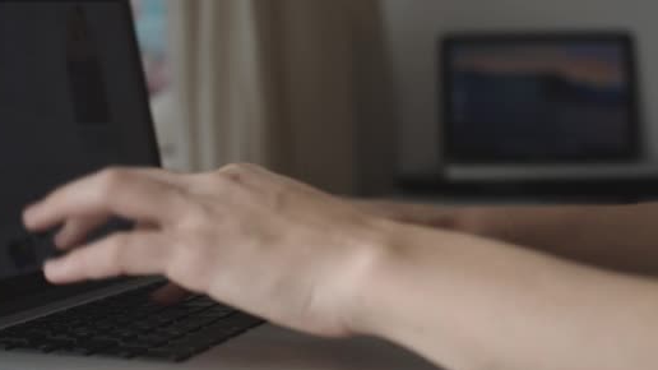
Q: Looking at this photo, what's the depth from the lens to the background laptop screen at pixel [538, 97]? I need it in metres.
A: The distance between the camera and the background laptop screen at pixel [538, 97] comes out to 2.45m.
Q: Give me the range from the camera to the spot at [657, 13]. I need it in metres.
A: The camera sees the spot at [657, 13] at a depth of 2.49m.
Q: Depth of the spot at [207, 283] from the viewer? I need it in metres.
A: The range from the camera to the spot at [207, 283] is 0.81m.
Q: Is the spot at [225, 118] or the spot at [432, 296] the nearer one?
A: Out of the spot at [225, 118] and the spot at [432, 296], closest to the camera is the spot at [432, 296].
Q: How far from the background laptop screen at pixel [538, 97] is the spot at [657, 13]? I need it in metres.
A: Measured in 3D, the distance from the spot at [657, 13] to the background laptop screen at pixel [538, 97] is 0.24m.
